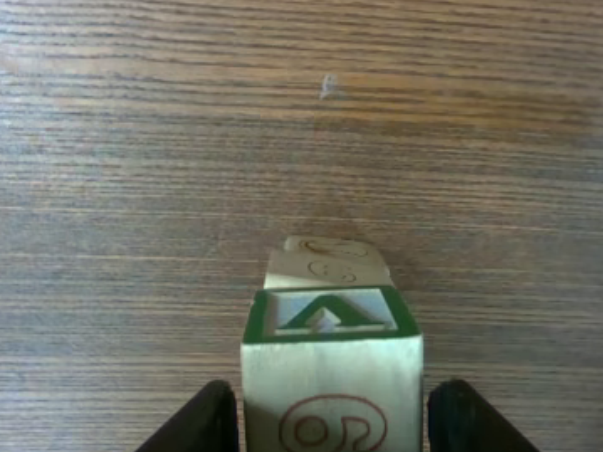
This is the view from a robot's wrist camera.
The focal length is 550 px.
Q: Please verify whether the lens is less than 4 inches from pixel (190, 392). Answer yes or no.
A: no
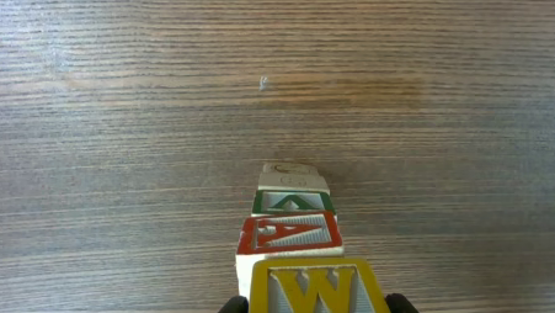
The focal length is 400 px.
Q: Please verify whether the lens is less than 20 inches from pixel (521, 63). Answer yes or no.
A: yes
